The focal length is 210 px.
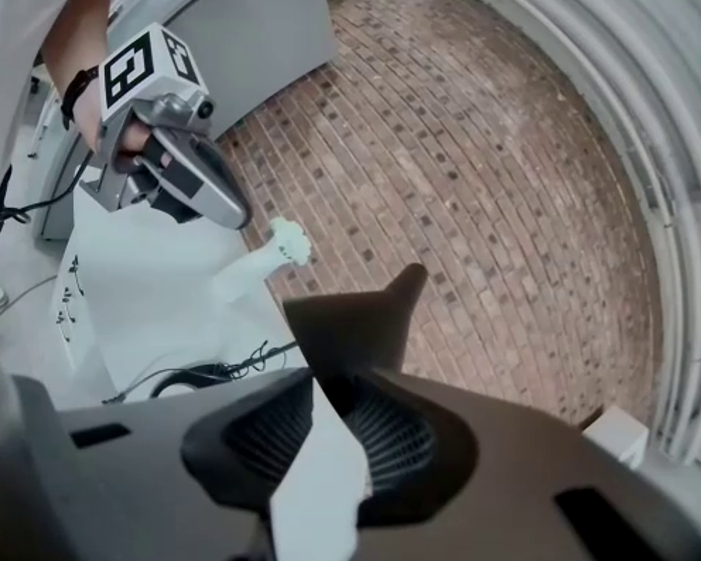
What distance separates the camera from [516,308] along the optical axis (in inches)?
27.58

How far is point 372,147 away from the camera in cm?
70.1

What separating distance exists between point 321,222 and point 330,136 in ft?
1.139

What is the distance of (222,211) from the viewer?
0.147 m

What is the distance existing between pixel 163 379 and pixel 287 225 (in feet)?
1.431

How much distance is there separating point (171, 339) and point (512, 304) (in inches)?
40.55

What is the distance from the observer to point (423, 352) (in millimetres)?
767

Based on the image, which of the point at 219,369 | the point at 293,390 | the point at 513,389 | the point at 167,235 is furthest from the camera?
the point at 513,389

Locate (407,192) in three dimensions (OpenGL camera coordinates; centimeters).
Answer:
(20.6, 30.6, -70.7)

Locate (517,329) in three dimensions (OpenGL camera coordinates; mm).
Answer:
(639, -199, -708)

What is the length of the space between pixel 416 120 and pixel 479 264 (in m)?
0.583

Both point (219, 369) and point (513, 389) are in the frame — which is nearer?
point (219, 369)

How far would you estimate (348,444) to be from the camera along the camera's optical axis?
0.766 metres

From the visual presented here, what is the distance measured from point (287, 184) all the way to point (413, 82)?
0.669 metres

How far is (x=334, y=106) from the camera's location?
69.6cm

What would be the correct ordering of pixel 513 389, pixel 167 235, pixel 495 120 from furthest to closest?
pixel 513 389 > pixel 495 120 > pixel 167 235

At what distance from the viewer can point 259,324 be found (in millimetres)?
650

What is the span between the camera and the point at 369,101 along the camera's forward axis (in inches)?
26.62

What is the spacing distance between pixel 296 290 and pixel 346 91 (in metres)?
0.843

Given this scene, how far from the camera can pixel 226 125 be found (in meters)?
0.658

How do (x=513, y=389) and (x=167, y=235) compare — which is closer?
(x=167, y=235)

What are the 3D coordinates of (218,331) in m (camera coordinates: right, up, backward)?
(-0.334, -0.136, -0.486)

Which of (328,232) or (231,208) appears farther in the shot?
(328,232)
